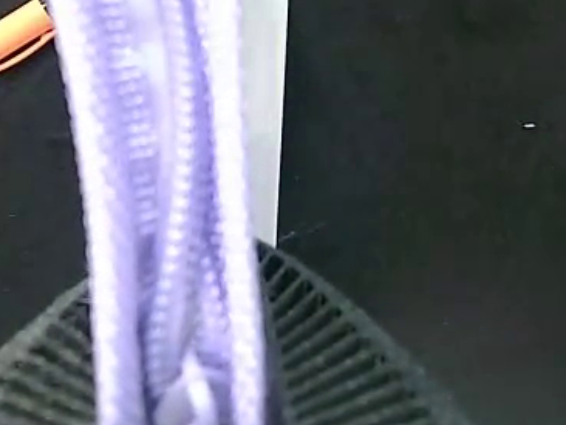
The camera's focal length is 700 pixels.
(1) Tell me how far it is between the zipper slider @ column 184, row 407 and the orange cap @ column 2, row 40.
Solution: about 19.9 cm
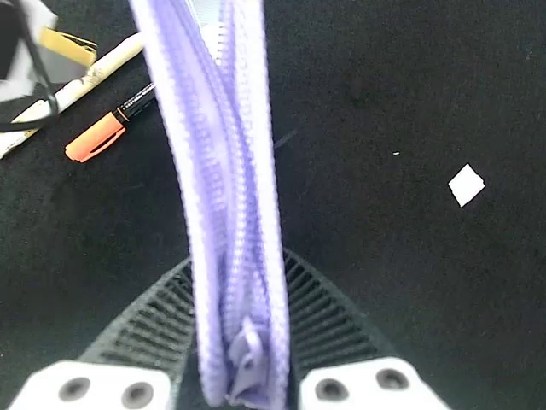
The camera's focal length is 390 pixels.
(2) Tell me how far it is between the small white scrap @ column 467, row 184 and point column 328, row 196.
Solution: about 9.9 cm
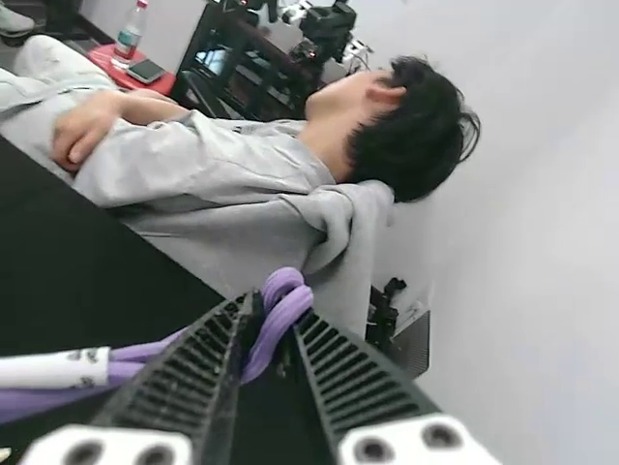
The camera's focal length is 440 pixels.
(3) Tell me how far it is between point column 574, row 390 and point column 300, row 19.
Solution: about 114.5 cm
